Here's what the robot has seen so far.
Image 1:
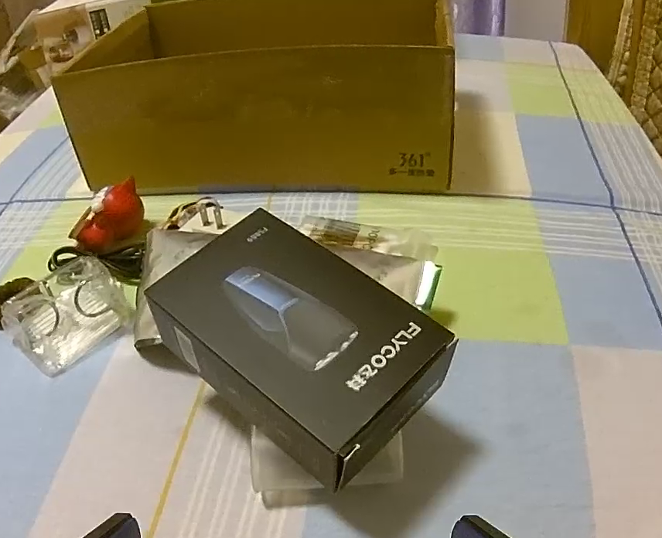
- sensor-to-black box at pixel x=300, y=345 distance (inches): 9.7
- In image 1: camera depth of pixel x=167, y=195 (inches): 20.5
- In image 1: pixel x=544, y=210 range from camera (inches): 18.3
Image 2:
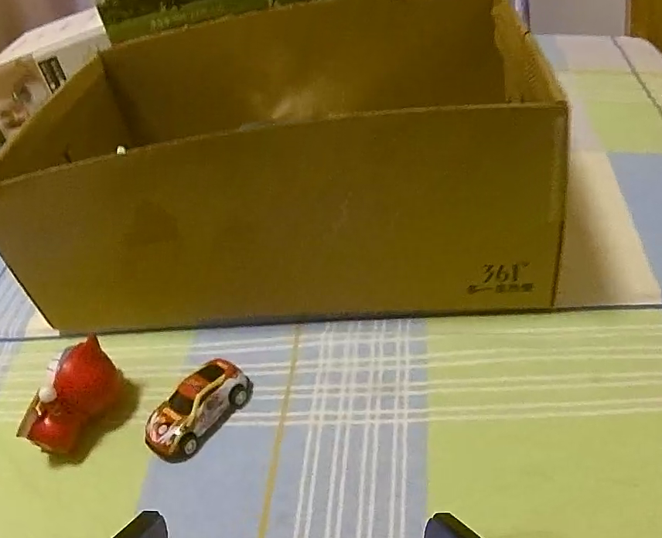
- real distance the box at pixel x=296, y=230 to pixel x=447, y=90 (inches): 9.0
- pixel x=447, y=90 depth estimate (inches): 17.8
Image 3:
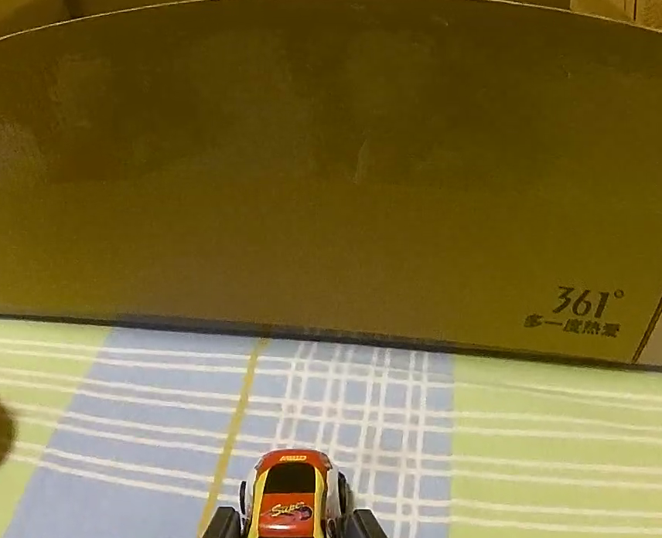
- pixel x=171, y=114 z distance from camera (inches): 6.6
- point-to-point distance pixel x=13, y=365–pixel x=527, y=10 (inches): 9.2
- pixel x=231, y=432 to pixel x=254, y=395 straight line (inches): 0.7
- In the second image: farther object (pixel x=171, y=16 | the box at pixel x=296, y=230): pixel x=171, y=16
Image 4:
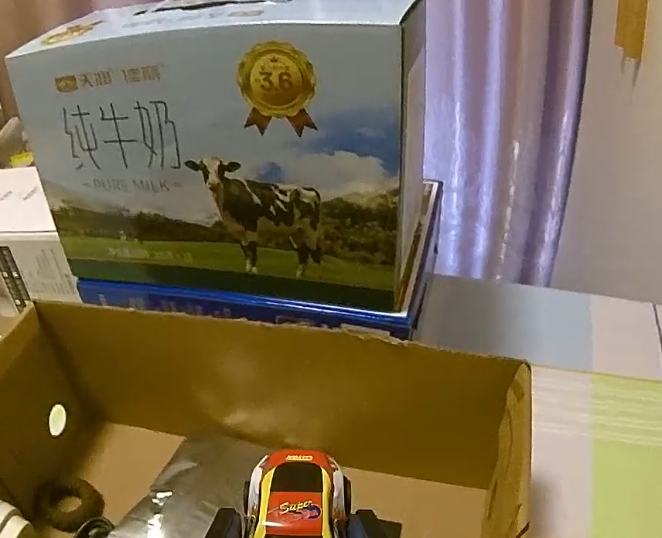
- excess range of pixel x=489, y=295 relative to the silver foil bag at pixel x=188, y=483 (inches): 9.4
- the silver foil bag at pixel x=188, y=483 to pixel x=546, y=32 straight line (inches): 46.8
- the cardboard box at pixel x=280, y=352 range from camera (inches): 13.8
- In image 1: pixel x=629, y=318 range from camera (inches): 14.3
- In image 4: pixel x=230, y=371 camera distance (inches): 14.6
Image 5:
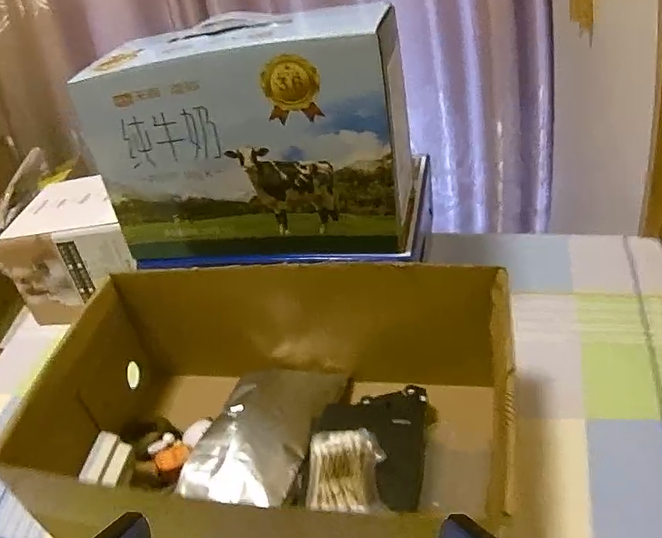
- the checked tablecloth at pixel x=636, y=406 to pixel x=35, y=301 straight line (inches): 26.1
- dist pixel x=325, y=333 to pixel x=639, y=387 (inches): 11.3
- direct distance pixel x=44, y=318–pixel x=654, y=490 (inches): 26.8
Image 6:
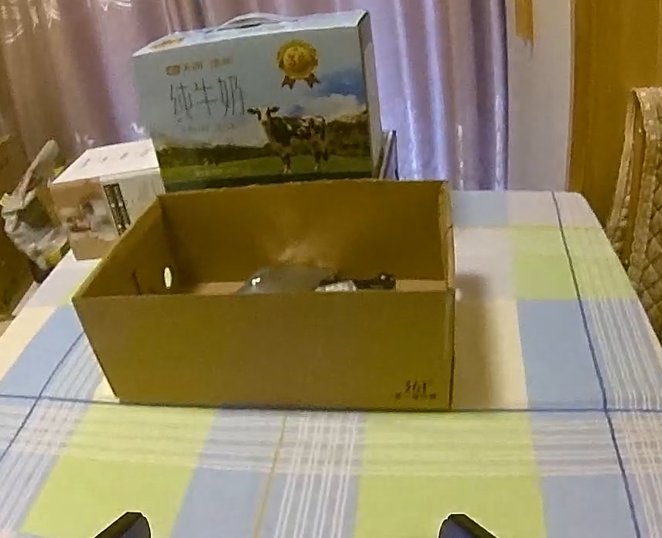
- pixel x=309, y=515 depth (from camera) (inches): 16.6
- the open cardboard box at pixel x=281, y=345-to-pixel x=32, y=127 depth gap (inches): 54.1
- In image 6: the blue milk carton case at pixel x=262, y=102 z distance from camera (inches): 26.1
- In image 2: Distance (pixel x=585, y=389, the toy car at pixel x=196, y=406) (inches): 8.0
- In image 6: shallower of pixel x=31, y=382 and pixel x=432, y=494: pixel x=432, y=494
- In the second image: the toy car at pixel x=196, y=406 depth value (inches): 11.4
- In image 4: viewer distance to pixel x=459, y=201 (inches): 56.8
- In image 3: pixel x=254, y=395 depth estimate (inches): 8.1
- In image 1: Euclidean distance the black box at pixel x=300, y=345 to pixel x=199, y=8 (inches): 19.9
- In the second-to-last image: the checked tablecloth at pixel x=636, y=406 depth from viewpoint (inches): 17.6
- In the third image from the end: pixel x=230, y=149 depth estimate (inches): 14.2
